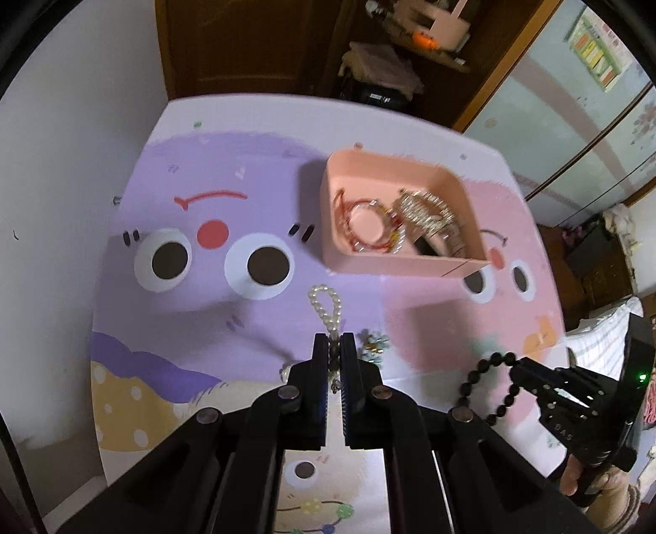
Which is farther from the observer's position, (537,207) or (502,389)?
(537,207)

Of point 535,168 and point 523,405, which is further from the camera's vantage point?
point 535,168

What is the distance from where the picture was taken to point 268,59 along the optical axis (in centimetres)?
97.1

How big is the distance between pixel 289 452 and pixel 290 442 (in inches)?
6.19

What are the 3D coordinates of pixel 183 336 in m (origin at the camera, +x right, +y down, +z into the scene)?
(-0.127, 0.059, 0.197)

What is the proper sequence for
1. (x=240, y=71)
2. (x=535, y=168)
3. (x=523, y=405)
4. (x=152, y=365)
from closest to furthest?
1. (x=152, y=365)
2. (x=523, y=405)
3. (x=535, y=168)
4. (x=240, y=71)

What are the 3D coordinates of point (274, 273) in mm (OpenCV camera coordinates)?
(-50, 6, 238)

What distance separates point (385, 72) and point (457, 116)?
1.166ft

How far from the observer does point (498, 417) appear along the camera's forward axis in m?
0.22

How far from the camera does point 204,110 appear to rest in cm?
30.3

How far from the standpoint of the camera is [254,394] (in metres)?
0.19

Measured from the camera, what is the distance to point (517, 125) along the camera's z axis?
2.271ft

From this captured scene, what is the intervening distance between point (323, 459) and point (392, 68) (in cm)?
121.8

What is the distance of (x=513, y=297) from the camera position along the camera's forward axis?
298 mm

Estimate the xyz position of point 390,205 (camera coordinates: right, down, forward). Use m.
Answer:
(0.074, -0.074, 0.298)

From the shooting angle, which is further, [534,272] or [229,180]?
[534,272]

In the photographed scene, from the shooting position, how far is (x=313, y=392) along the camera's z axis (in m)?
0.08

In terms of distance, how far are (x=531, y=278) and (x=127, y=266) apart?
54.3cm

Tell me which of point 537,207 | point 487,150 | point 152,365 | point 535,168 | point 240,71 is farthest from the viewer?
point 537,207

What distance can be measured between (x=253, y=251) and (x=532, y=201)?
5.512ft

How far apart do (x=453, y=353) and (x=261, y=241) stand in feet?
0.76

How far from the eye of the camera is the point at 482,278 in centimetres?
29.4

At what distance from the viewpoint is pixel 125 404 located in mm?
157
